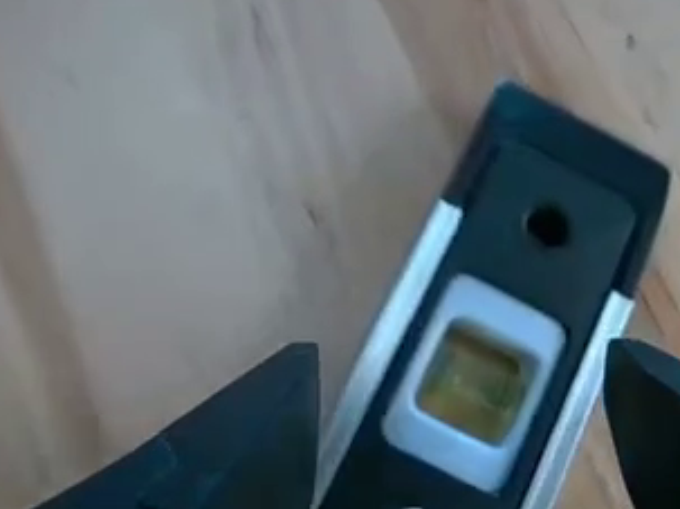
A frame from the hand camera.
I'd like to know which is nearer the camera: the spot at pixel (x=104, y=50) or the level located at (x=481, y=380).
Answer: I'd say the level located at (x=481, y=380).
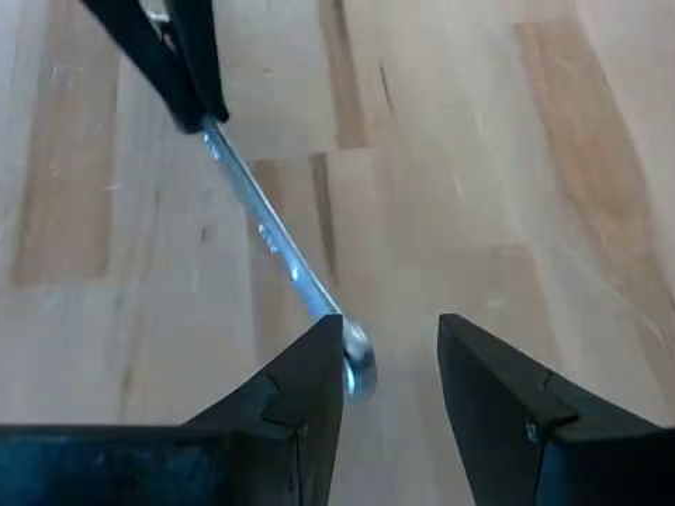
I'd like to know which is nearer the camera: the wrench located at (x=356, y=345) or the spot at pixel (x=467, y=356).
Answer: I'd say the spot at pixel (x=467, y=356).
